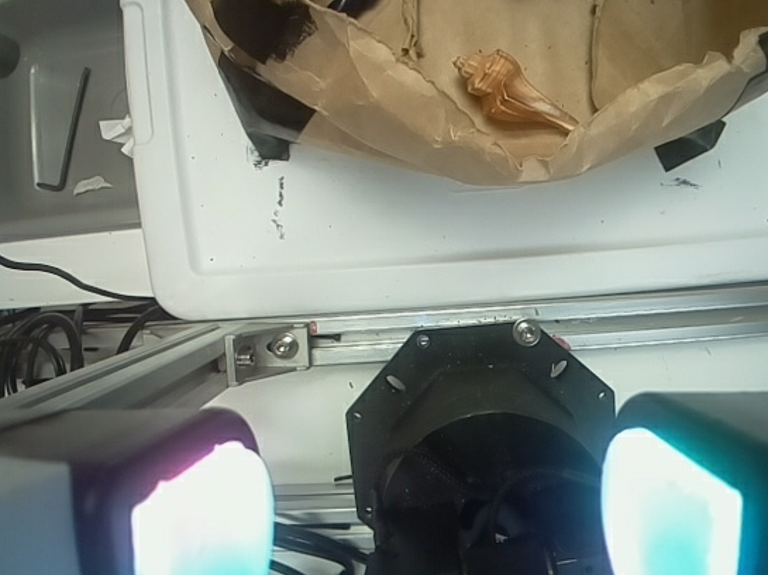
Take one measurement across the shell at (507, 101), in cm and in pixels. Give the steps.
Actual size ≈ 2.8 cm
Endpoints: (491, 118), (528, 81)
Apparent size = √((528 - 491)² + (118 - 81)²) = 52 px
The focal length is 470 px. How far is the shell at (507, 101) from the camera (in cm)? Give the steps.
Depth = focal length × actual size / apparent size = 470 × 2.8 / 52 = 25.3 cm
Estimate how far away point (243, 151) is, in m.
0.277
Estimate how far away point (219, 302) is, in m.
0.288
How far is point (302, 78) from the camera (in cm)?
15.5
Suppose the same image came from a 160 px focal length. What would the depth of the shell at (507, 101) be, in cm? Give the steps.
Depth = focal length × actual size / apparent size = 160 × 2.8 / 52 = 8.6 cm
